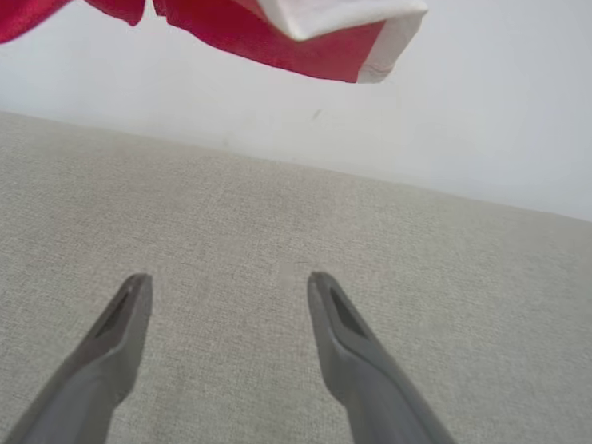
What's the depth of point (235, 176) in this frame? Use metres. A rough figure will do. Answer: 0.35 m
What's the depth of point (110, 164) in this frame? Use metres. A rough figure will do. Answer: 0.32 m
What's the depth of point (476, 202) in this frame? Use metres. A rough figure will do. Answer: 0.40 m
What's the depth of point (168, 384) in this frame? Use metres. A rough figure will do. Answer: 0.18 m
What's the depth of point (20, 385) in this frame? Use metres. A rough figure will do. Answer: 0.17 m
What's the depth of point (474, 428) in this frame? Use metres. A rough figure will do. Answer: 0.20 m
